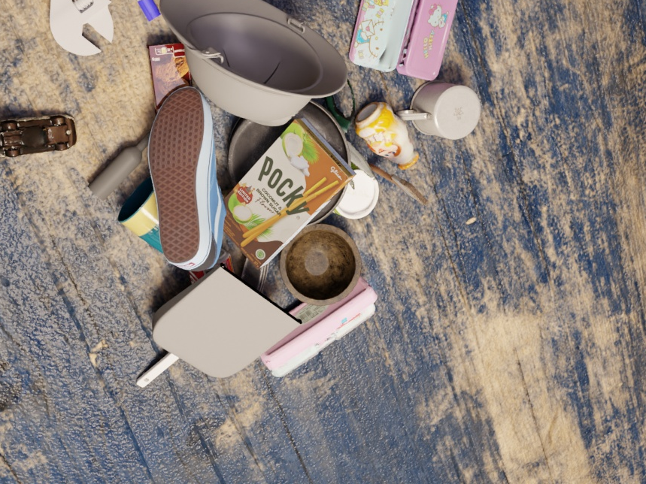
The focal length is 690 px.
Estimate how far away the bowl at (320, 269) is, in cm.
104.6
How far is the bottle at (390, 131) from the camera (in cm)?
102.6
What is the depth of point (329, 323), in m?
1.031
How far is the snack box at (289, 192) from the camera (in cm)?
91.4
